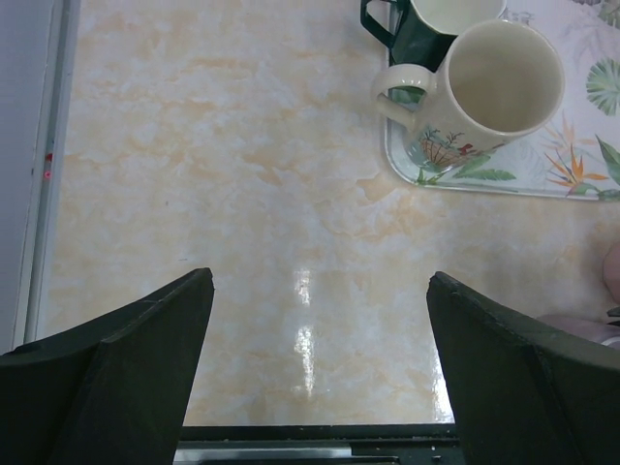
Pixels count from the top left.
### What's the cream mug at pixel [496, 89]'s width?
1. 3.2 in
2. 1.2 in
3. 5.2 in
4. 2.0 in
1

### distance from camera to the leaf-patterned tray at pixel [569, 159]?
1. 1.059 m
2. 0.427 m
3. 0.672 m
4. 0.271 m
2

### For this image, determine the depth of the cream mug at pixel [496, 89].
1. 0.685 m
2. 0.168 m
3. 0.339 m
3

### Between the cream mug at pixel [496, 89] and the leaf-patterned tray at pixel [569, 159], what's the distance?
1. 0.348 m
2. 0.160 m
2

